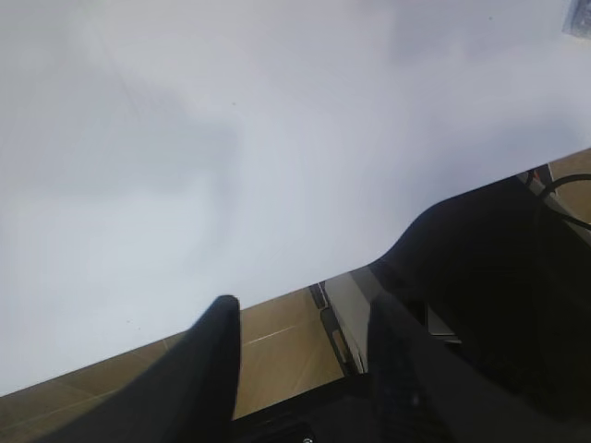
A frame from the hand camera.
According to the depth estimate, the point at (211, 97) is 27.7 cm from the camera.
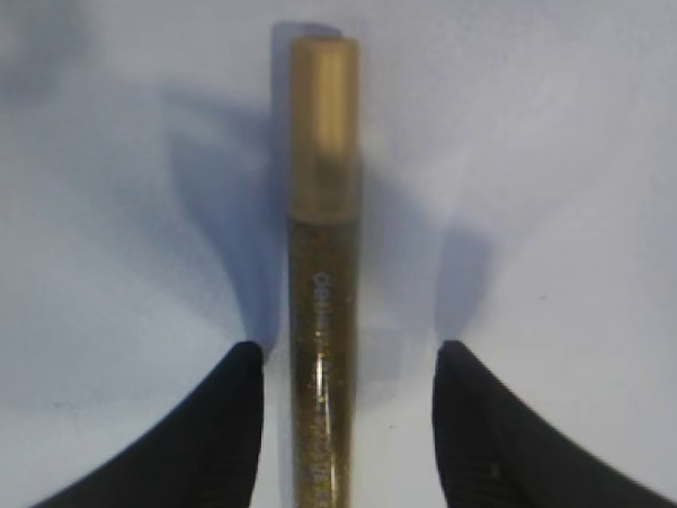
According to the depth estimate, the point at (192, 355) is 12.7 cm from the camera.
